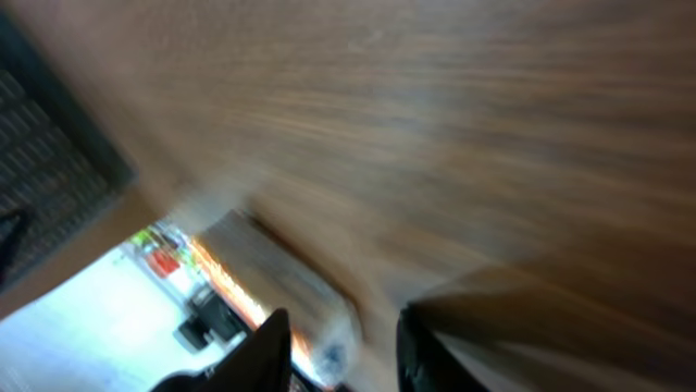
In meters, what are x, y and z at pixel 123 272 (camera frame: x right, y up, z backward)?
(-1.434, -0.501, -2.268)

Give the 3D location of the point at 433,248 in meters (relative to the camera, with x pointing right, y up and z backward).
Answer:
(0.016, -0.010, -0.065)

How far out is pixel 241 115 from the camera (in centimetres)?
9.3

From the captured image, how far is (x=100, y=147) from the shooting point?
46.9 centimetres

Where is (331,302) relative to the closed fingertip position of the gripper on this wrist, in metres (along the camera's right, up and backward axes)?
(-0.004, -0.002, -0.027)

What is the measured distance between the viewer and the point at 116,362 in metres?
2.306

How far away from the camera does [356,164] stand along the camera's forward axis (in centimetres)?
6.6

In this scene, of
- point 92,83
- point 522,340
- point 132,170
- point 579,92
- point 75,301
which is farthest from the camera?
point 75,301

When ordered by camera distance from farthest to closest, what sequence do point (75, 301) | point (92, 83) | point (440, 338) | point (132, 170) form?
1. point (75, 301)
2. point (132, 170)
3. point (92, 83)
4. point (440, 338)

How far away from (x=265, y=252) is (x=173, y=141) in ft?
0.284

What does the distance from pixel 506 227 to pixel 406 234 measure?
0.92 inches

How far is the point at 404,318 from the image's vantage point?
3.40 inches

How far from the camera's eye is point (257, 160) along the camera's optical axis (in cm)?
10.6

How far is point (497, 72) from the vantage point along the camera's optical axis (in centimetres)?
3.5

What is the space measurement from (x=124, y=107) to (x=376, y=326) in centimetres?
21.4

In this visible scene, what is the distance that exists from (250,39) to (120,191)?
1.747 feet

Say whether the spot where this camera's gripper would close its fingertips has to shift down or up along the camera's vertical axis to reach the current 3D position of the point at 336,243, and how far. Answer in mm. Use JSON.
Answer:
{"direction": "up", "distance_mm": 21}

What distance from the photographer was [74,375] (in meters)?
2.181

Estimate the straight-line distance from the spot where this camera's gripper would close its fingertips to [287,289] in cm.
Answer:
3.8

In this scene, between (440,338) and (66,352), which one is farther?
(66,352)

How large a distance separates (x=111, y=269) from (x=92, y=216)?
83.58 inches

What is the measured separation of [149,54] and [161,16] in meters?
0.034

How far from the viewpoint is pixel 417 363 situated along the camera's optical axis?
72 millimetres

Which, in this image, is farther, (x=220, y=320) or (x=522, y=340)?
(x=220, y=320)

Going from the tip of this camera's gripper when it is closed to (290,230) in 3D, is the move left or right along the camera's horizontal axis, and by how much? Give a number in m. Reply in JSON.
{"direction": "left", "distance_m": 0.019}

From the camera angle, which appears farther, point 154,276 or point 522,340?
point 154,276

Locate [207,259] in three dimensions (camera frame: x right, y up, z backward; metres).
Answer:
(-0.057, -0.027, -0.146)
